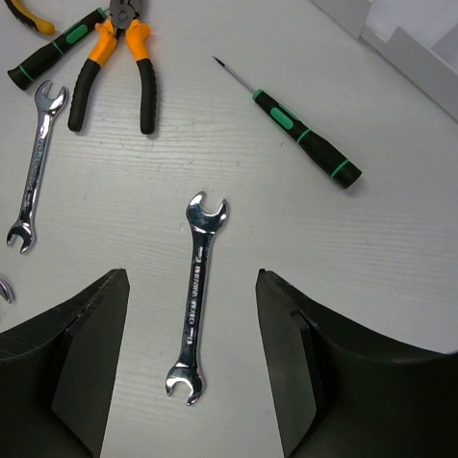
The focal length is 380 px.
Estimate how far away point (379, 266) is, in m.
0.260
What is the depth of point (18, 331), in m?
0.087
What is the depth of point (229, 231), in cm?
28.4
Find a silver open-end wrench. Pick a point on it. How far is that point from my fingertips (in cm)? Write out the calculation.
Where the fingertips would meet: at (190, 278), depth: about 14.9 cm
Silver open-end wrench: at (195, 294), depth: about 28.2 cm
Ahead = object depth - fingertip depth = 28.2 - 14.9 = 13.3 cm
Right of the fingertips: about 0.4 cm
Down from the fingertips: about 3.1 cm
Total distance = sqrt(ahead^2 + right^2 + down^2) = sqrt(13.3^2 + 0.4^2 + 3.1^2) = 13.7 cm
